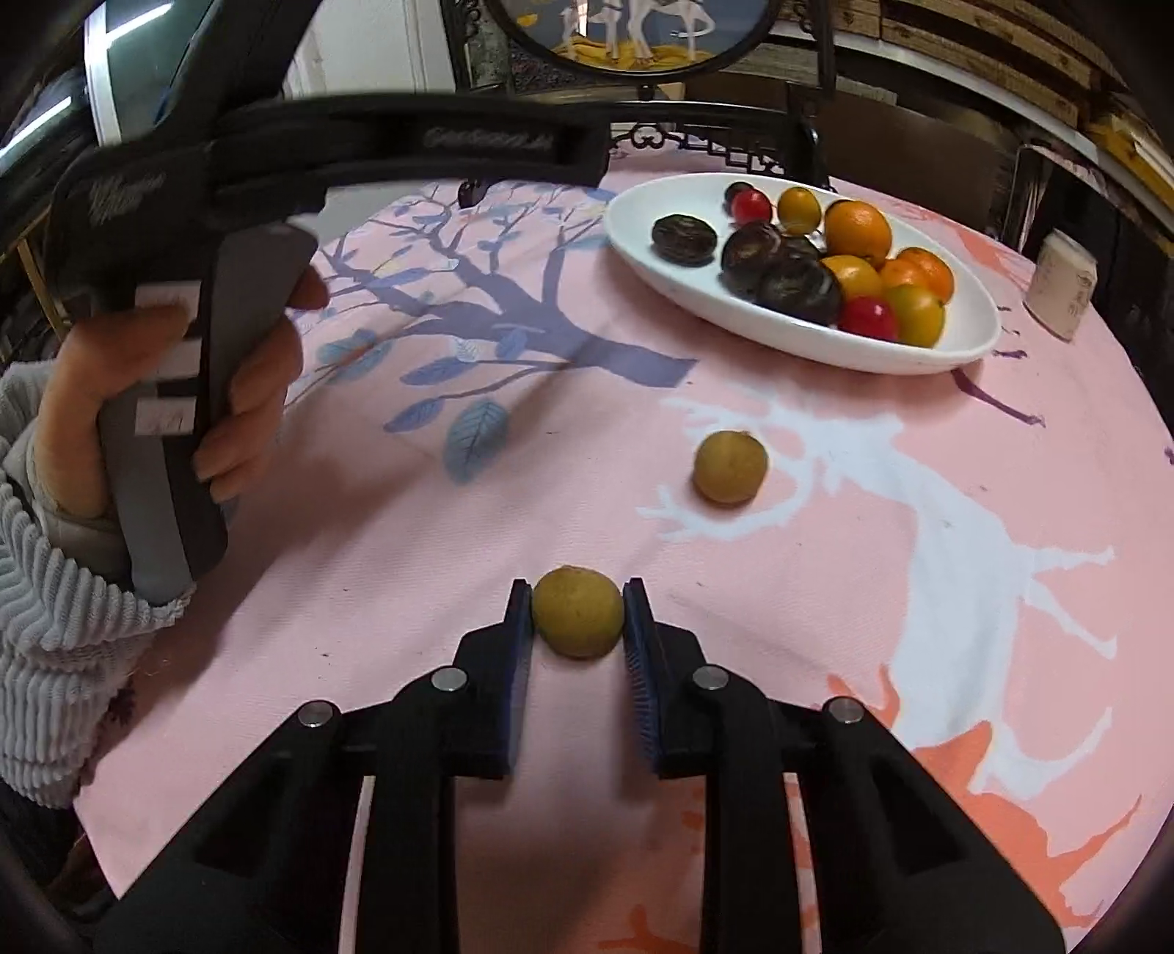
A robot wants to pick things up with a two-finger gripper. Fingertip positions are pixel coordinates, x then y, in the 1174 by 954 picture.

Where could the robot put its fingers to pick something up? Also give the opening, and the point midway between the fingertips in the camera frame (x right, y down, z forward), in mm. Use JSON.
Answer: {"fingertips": [[671, 488], [783, 470]], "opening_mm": 41, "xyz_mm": [50, 0, 146]}

